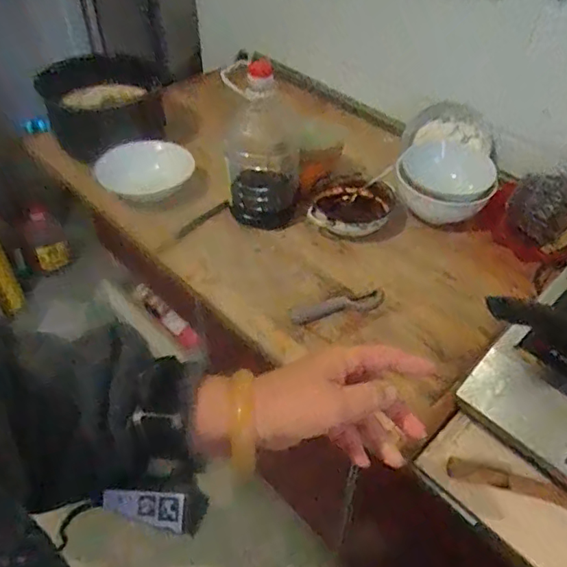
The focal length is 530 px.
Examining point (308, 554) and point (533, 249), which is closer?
point (533, 249)

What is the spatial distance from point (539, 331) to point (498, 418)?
130mm

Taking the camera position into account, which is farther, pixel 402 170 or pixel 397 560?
pixel 397 560

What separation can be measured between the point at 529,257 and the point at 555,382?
37.0 cm

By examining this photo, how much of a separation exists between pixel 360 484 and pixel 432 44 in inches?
40.65

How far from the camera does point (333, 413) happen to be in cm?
37.5

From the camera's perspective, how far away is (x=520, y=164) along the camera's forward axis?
102.9 centimetres

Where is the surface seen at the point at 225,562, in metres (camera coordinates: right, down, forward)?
(-0.145, 0.708, 1.364)

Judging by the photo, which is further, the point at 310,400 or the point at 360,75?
the point at 360,75

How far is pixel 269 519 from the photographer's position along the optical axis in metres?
1.380

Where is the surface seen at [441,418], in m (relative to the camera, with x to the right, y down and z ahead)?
(0.211, 0.181, 0.707)

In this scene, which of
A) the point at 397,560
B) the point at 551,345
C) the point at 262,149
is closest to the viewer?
the point at 551,345

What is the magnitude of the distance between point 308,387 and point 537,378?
16.86 inches

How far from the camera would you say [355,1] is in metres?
0.946

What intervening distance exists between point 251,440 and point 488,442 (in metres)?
0.425

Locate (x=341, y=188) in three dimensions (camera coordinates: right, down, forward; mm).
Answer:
(110, -179, 997)

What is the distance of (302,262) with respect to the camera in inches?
35.63

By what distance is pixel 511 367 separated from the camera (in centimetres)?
67.6

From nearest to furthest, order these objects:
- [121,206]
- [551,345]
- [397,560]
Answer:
1. [551,345]
2. [121,206]
3. [397,560]

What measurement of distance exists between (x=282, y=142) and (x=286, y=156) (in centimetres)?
2.7

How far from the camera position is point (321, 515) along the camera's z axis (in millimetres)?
1366

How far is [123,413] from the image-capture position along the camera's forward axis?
1.252 feet

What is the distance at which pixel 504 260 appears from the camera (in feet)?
3.227
